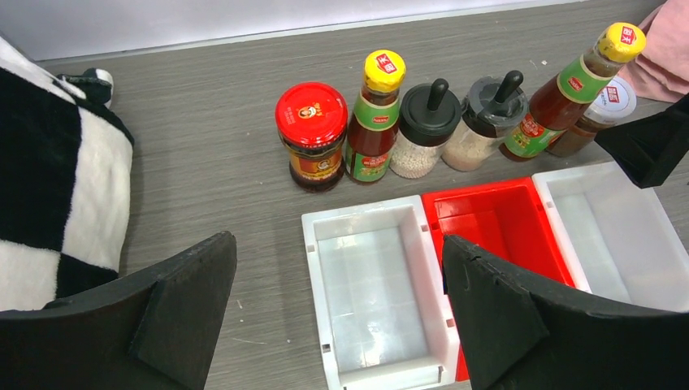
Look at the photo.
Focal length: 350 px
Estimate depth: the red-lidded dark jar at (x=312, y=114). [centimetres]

31.4 cm.

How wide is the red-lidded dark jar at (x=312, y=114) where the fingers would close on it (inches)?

2.3 in.

